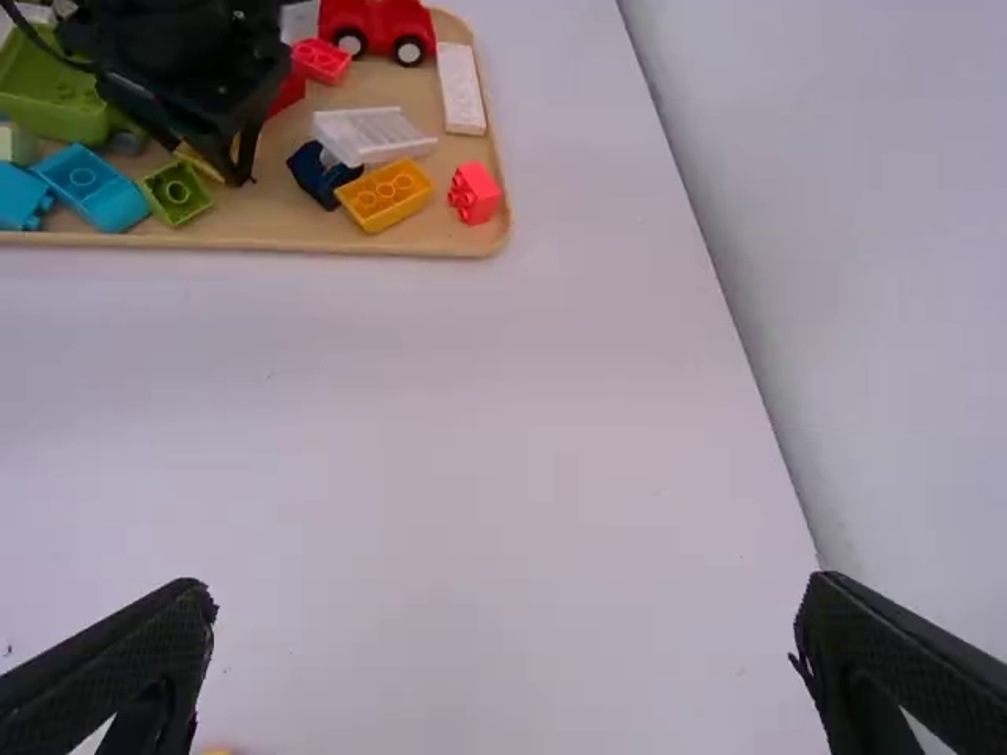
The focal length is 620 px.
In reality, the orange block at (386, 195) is 4.0 cm wide.
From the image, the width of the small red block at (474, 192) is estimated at 3.8 cm.
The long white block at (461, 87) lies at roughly 50.7 cm from the camera.
